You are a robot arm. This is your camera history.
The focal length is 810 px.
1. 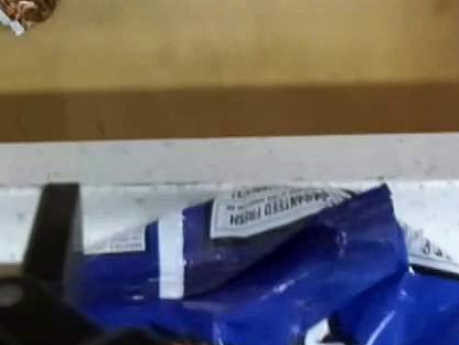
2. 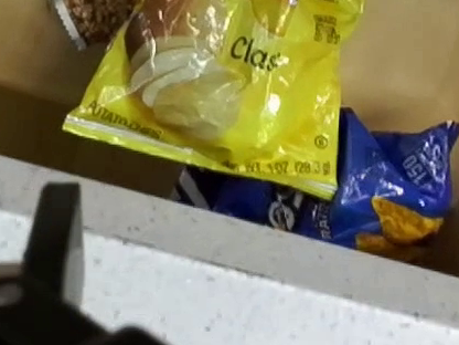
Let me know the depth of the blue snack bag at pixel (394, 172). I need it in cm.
39.6 centimeters

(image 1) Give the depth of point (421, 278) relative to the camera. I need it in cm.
24.4 centimeters

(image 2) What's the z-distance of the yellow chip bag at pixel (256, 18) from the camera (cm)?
34.1 centimeters

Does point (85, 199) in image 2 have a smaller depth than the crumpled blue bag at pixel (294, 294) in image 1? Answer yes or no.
no

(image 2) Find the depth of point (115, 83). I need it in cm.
34.4 centimeters

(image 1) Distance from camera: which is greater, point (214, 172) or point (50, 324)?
point (214, 172)

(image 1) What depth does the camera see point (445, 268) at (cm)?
25.8 centimeters

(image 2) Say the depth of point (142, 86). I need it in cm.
34.1 centimeters

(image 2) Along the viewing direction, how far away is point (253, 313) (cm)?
28.6 centimeters

